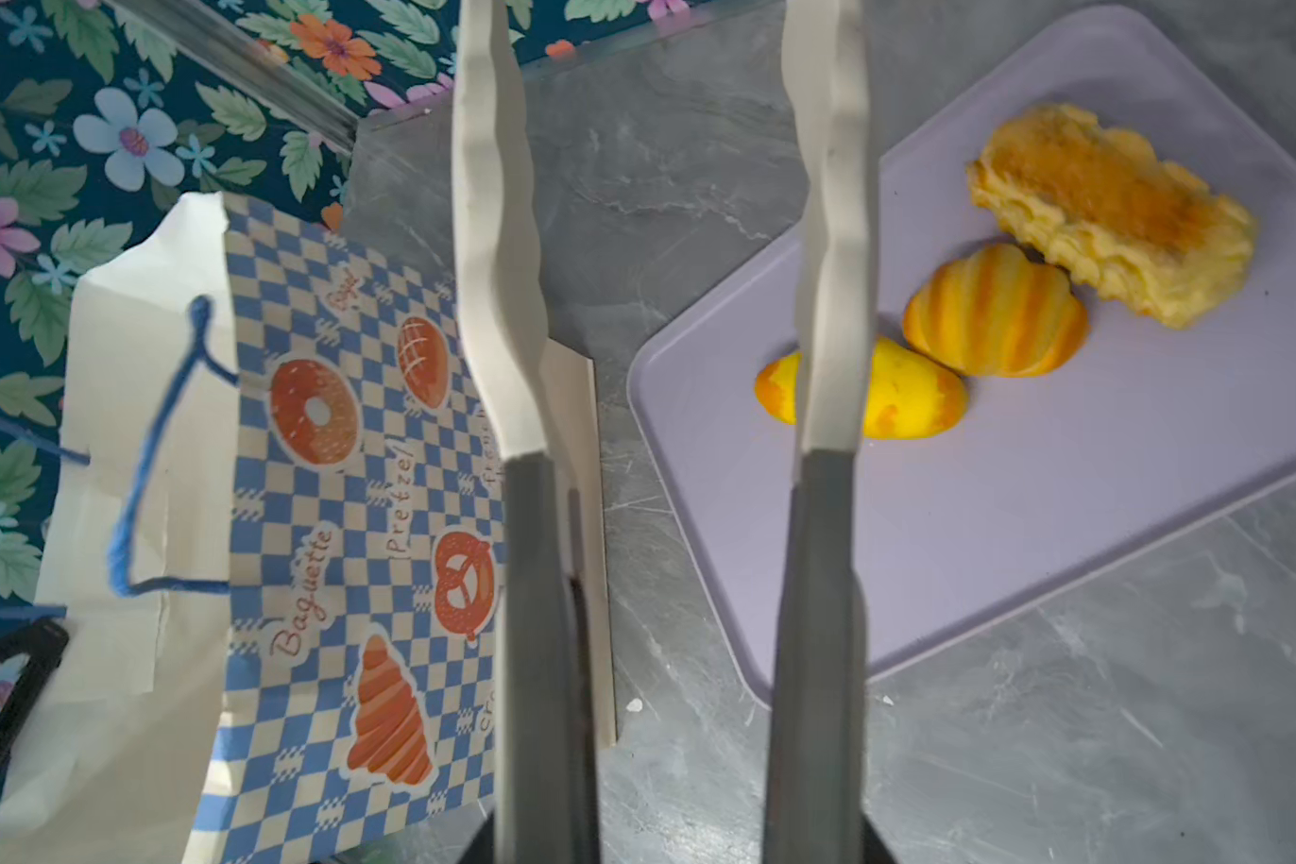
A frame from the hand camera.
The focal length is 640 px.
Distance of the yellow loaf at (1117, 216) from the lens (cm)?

~32.1 cm

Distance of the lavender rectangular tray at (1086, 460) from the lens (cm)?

~34.6 cm

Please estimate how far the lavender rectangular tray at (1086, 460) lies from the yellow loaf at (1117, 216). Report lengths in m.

~0.118 m

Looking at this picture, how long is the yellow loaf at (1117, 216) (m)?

~0.141 m

